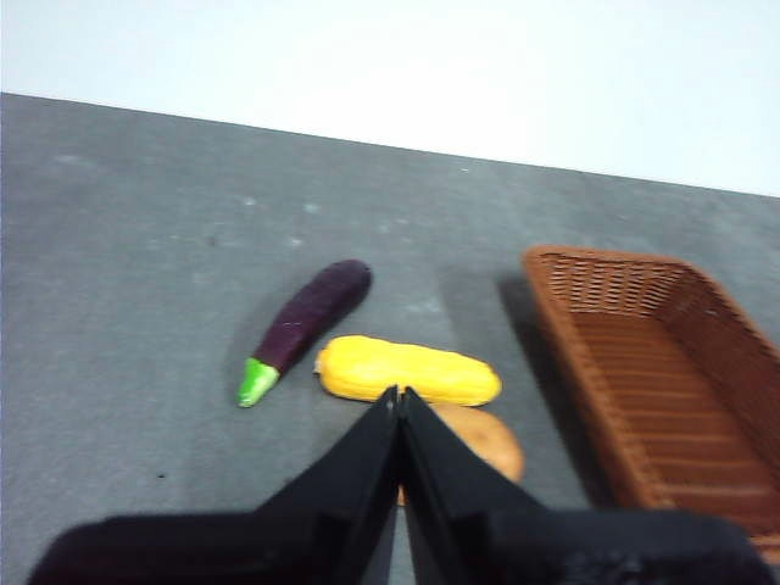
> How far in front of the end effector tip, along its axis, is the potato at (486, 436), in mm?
roughly 163 mm
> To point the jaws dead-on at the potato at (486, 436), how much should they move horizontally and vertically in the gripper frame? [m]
right by 0.052 m, then down by 0.123 m
